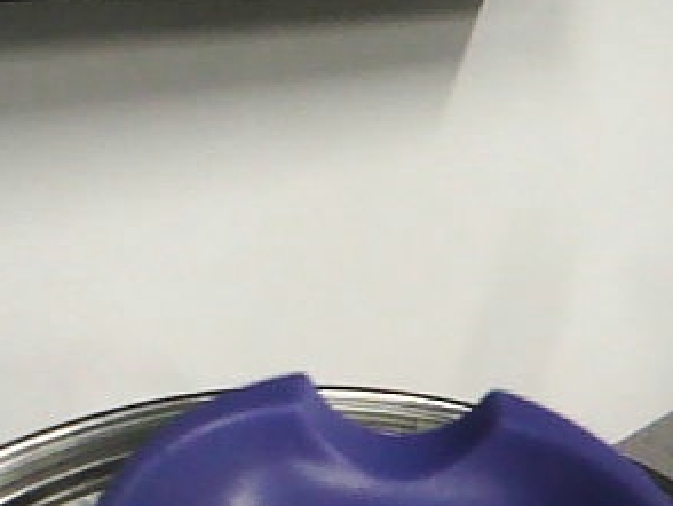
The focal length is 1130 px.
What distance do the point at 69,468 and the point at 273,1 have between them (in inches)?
9.36

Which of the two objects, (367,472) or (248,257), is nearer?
(367,472)

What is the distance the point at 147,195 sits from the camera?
38.0 centimetres

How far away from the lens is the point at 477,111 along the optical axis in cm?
48.5

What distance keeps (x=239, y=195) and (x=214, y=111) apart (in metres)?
0.034

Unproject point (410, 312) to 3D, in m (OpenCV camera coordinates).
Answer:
(0.033, 0.026, 0.498)

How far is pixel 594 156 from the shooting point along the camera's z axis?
560 mm

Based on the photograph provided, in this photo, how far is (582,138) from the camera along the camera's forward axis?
0.547m

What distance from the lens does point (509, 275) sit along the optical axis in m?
0.542

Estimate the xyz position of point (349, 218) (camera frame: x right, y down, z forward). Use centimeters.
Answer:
(0.5, -1.4, 45.2)

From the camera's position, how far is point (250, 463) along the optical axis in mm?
122

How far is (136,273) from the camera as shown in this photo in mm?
387

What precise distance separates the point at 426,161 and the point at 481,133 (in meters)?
0.035

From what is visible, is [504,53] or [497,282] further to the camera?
[497,282]

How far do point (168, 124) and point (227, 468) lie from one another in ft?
0.882

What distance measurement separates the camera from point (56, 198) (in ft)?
1.170

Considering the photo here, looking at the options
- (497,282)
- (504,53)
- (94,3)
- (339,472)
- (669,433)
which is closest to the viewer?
(339,472)

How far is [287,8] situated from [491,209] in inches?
6.30

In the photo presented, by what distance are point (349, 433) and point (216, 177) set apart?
280 mm

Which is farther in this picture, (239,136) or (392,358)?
(392,358)

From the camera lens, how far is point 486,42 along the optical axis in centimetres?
47.6

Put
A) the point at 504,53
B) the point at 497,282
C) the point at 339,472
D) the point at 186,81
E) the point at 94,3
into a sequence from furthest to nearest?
1. the point at 497,282
2. the point at 504,53
3. the point at 186,81
4. the point at 94,3
5. the point at 339,472

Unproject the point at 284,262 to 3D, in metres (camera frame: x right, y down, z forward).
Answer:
(-0.020, 0.004, 0.434)
